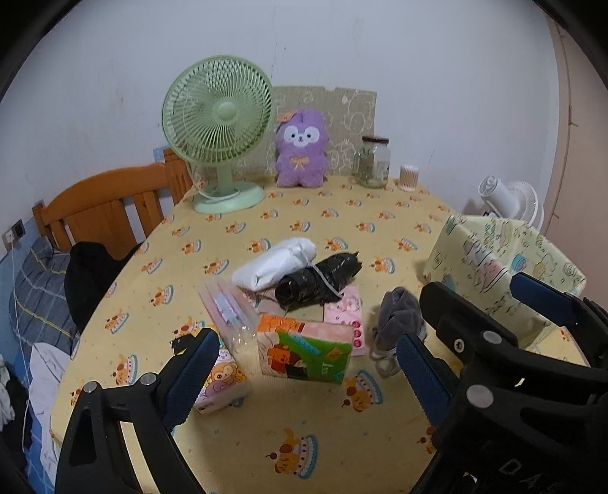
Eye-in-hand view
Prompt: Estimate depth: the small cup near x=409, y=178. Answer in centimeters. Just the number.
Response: 57.1

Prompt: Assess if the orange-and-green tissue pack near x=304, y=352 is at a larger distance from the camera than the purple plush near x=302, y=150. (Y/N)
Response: N

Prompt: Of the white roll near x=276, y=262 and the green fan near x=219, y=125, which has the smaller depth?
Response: white roll

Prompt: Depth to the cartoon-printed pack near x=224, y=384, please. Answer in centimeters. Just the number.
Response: 15.5

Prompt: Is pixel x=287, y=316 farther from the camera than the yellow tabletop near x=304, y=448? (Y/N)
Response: Y

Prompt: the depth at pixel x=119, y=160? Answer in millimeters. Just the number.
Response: 532

